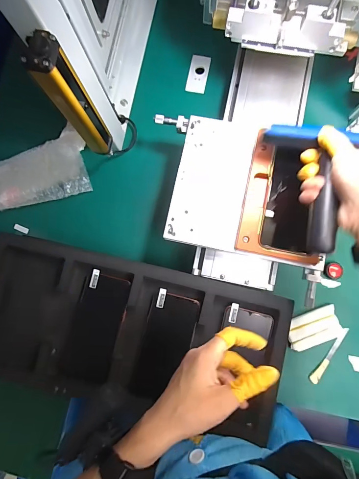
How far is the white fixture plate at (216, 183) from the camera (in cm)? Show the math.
Opposite edges: (223, 120), (198, 245)
Actual span ≈ 19.6 cm
Span in the image = √((223 - 198)² + (245 - 120)²) = 127 px
Focal length ≈ 300 px
Distance from the camera = focal length · actual span / span in the image = 300 · 19.6 / 127 = 46.3 cm
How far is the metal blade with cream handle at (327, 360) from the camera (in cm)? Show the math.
Opposite edges: (345, 327), (311, 383)
Actual span ≈ 11.5 cm
Span in the image = √((345 - 311)² + (383 - 327)²) = 66 px
Distance from the camera = focal length · actual span / span in the image = 300 · 11.5 / 66 = 52.3 cm
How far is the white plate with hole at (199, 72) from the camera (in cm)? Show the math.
Opposite edges: (201, 55), (193, 93)
Actual span ≈ 7.7 cm
Span in the image = √((201 - 193)² + (93 - 55)²) = 39 px
Distance from the camera = focal length · actual span / span in the image = 300 · 7.7 / 39 = 59.2 cm
